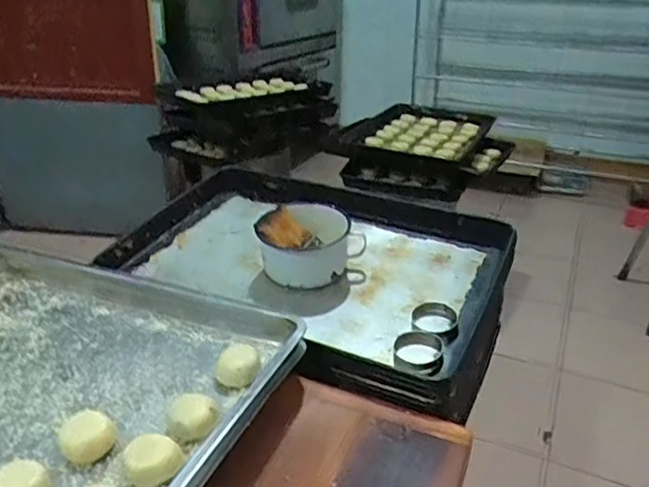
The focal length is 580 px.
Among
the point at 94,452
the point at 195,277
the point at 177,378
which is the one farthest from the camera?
the point at 195,277

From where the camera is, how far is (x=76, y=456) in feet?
1.91

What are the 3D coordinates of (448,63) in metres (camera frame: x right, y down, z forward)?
(0.519, -0.749, 2.430)

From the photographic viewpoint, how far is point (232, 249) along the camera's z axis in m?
1.01

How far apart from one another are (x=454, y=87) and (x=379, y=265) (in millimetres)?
1728

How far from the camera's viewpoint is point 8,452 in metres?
0.58

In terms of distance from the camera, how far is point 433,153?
1.66 metres

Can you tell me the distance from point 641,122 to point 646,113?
1.90 inches

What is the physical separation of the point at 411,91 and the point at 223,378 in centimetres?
227.3

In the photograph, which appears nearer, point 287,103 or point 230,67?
point 287,103

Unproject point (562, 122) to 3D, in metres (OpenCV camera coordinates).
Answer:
(0.984, -0.499, 2.412)

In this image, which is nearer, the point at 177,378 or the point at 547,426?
the point at 177,378

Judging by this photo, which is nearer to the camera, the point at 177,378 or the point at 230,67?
the point at 177,378

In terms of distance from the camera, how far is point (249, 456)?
2.056ft

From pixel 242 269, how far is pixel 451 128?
107.9 centimetres

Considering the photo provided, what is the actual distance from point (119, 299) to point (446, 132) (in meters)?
1.22

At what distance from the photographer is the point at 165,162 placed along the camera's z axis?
2.27m

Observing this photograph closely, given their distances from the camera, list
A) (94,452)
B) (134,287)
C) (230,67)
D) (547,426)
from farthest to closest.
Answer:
(230,67), (547,426), (134,287), (94,452)

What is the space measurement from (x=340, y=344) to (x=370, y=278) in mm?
152

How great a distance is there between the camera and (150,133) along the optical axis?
7.162 ft

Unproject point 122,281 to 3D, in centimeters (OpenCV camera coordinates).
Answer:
(-28.9, 5.5, 83.2)

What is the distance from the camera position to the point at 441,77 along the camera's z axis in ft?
8.12

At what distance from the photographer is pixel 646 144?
2407mm
